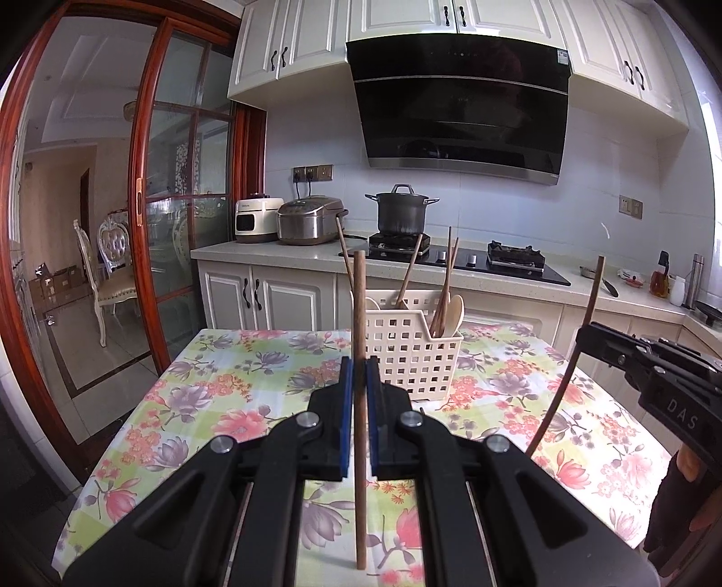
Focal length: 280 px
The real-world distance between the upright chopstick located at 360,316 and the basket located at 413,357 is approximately 23.5 centimetres.
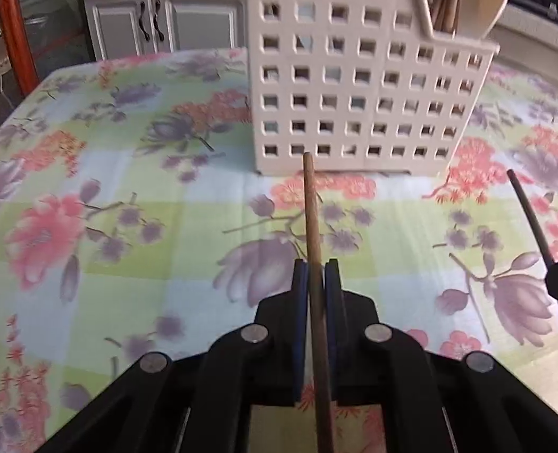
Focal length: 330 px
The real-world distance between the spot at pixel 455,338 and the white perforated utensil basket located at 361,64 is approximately 15.6 centimetres.
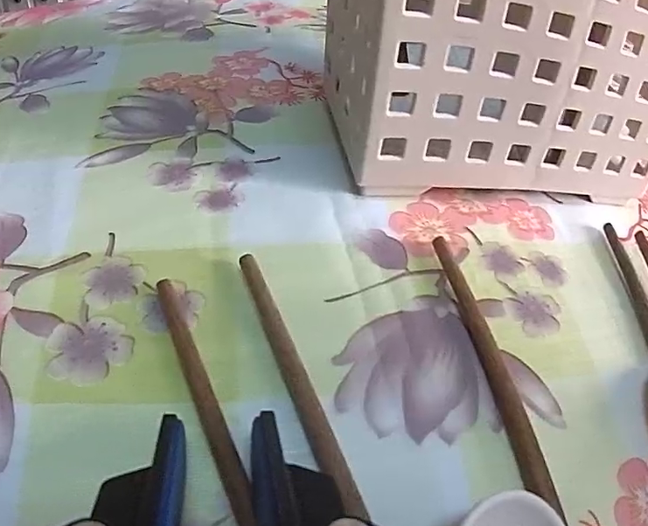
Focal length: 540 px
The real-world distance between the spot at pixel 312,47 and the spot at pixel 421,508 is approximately 25.2 centimetres.
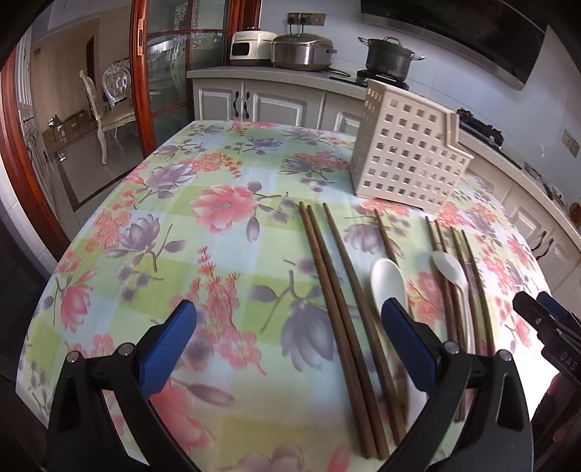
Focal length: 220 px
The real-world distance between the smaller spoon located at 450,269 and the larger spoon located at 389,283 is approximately 8.1 centimetres.
